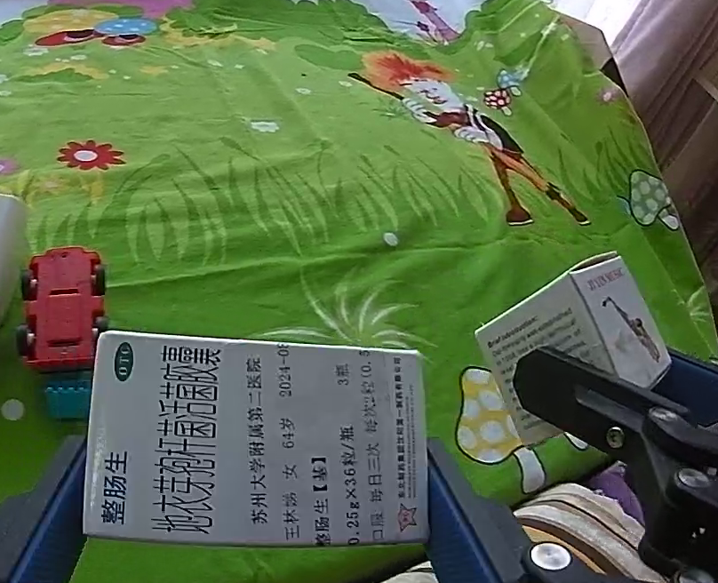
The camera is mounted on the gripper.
Input: How far back from the lens is the red toy car at (63, 307)? Spell it out.
Output: nineteen centimetres
Input: How far back from the lens is the green cartoon cloth at (262, 146)? Spell it out.
Output: thirty-six centimetres
Input: How far back from the lens is the spot at (154, 435)? Spell it out.
Output: nine centimetres
Input: How far back from the lens is the white medicine box at (251, 439)? Spell it out.
Output: ten centimetres
Input: How far back from the lens is the spot at (196, 116)? Spell it out.
Output: thirty-six centimetres
Input: How far back from the lens is the spot at (262, 488)? Spell it out.
Output: nine centimetres
